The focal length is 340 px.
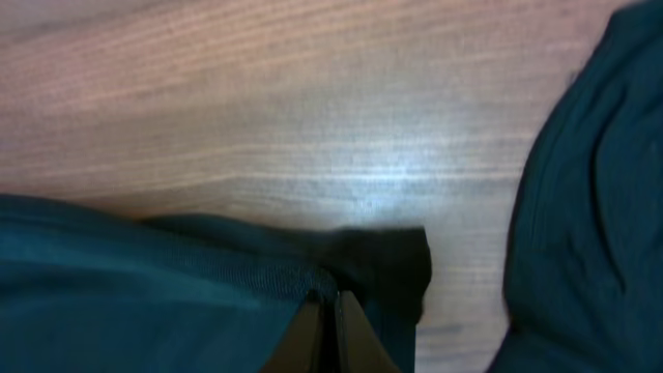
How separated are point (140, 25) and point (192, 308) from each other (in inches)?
9.25

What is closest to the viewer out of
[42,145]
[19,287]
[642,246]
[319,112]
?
[642,246]

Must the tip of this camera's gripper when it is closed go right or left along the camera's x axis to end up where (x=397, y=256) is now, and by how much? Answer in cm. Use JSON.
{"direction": "right", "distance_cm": 4.4}

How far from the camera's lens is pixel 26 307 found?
264 mm

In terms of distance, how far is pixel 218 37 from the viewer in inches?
10.43

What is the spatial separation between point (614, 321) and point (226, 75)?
0.293 m

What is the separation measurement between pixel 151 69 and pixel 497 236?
28.8 cm

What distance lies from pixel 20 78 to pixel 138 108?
130mm

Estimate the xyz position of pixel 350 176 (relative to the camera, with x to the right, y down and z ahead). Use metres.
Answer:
(0.015, -0.006, 0.231)

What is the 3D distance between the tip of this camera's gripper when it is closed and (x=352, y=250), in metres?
0.129

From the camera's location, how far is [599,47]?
206 mm

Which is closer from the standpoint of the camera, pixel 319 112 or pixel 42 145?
pixel 319 112

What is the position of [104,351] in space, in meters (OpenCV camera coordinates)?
(-0.170, 0.127, 0.253)

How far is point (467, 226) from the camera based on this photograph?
21.3 centimetres

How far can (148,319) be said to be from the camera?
0.812ft

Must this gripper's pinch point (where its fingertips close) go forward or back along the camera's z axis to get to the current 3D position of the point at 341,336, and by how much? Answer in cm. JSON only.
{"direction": "back", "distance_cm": 2.8}

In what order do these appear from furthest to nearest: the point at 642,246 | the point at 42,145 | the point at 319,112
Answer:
the point at 42,145 → the point at 319,112 → the point at 642,246

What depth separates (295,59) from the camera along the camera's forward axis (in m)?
0.250

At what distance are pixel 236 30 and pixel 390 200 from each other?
0.582 feet

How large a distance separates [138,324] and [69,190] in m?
0.126

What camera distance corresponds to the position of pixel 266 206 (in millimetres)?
241

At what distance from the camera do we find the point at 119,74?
28.0 cm

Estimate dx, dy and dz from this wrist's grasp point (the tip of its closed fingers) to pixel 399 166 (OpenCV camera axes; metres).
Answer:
(0.048, -0.047, 0.131)

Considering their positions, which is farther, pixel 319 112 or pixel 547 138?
pixel 319 112

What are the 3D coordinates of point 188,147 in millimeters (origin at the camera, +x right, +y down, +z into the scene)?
(-108, -29, 259)

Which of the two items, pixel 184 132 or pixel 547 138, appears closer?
pixel 547 138

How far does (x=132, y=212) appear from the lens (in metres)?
0.262
